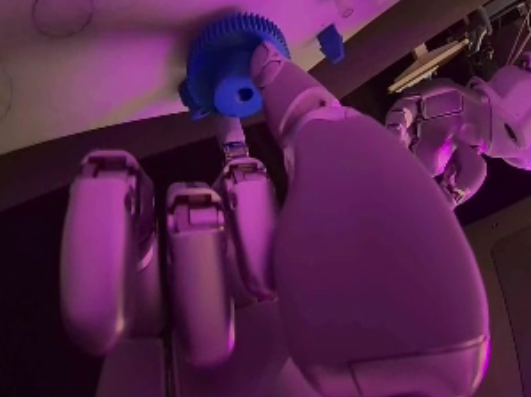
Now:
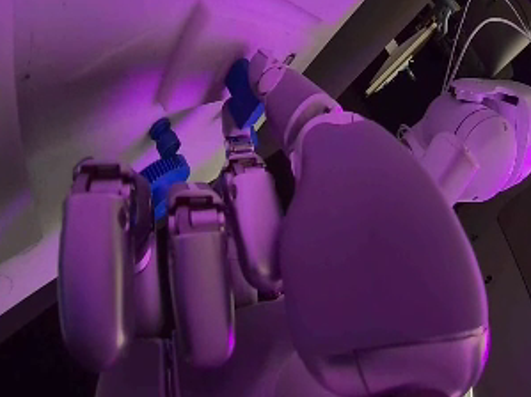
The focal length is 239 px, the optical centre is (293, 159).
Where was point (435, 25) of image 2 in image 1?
[467, 42]
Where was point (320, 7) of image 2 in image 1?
out of view
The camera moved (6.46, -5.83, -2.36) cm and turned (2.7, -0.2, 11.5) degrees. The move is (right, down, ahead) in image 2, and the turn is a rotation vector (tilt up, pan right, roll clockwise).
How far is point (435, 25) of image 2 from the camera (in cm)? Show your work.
Same point in image 1: (467, 42)
Lens distortion: too large to triangulate
Depth: about 115.9 cm
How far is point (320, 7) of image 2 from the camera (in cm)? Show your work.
Same point in image 1: out of view, so can't triangulate
Depth: about 13.8 cm
